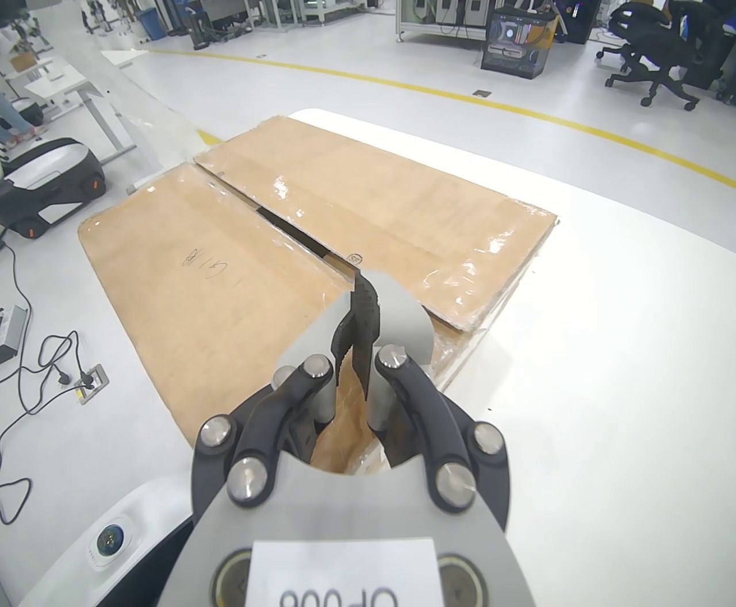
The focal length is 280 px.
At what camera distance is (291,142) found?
26.9 centimetres

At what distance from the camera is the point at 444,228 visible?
18.0cm

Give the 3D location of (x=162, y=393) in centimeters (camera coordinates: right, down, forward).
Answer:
(-10.2, 5.2, 14.3)

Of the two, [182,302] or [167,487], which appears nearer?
[182,302]

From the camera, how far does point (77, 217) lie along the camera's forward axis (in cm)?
160.0

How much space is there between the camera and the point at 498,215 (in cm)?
18.1

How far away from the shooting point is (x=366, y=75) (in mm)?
2360

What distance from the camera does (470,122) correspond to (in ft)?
5.630

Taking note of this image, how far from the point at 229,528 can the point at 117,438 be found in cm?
116.9

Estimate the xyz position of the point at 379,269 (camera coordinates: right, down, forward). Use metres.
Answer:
(0.013, -0.015, 0.165)

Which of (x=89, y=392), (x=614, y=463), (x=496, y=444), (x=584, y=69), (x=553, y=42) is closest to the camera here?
(x=496, y=444)

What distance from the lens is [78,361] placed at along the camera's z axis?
1.027 metres

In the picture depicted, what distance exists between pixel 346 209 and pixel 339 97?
2484mm

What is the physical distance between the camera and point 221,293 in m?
0.173

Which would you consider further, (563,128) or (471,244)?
(563,128)

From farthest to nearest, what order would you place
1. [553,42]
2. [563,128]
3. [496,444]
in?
[553,42]
[563,128]
[496,444]

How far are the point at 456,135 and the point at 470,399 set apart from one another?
182.3cm

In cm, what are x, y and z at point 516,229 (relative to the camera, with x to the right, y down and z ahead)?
(10.2, -4.3, 17.3)

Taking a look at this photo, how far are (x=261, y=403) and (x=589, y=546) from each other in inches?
11.75

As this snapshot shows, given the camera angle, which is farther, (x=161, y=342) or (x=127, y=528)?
(x=127, y=528)

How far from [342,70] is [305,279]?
311.0 cm

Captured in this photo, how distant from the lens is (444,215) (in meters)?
0.186

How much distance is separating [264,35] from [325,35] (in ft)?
3.616
